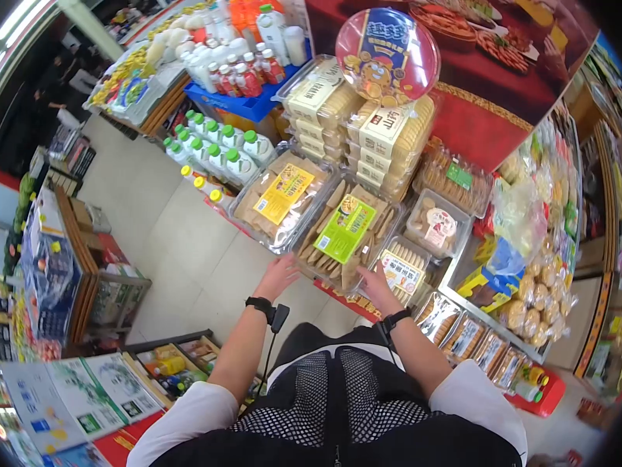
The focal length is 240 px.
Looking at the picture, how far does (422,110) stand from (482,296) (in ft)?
1.955

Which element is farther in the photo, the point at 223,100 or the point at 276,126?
the point at 276,126

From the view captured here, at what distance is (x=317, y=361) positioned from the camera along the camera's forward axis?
44.7 cm

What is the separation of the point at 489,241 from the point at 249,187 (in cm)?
84.3

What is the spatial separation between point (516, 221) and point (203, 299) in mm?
1799

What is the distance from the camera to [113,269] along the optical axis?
1.420 metres

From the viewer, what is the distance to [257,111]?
68.5 centimetres

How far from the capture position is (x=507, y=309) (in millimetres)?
552

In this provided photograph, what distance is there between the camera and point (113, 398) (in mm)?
486

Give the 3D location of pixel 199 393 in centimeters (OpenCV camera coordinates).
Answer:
(-17.7, 25.9, 29.1)

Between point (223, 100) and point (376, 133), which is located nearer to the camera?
point (376, 133)

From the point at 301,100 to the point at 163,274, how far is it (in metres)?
1.753

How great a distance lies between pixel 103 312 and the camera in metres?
1.275

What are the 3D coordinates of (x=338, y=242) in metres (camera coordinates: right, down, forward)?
(0.081, 0.025, 0.692)

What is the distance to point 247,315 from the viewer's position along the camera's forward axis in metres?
0.503

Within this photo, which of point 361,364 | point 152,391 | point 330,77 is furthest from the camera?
point 152,391

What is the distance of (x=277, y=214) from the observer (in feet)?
2.381

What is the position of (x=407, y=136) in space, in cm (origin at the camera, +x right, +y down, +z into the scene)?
(22.9, -22.7, 49.5)

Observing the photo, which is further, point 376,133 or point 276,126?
point 276,126

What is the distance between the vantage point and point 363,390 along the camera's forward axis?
319 millimetres

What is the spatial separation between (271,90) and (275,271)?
59.2cm

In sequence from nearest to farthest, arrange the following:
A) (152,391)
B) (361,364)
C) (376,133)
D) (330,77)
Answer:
(361,364), (376,133), (330,77), (152,391)

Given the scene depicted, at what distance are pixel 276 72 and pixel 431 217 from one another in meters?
0.672
